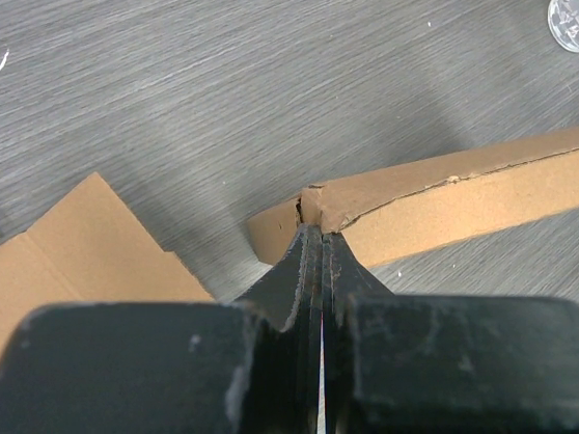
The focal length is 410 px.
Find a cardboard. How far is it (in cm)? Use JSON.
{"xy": [398, 211], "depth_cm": 16.0}
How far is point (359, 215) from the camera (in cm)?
14.7
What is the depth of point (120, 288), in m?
0.226
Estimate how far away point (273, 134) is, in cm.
28.9
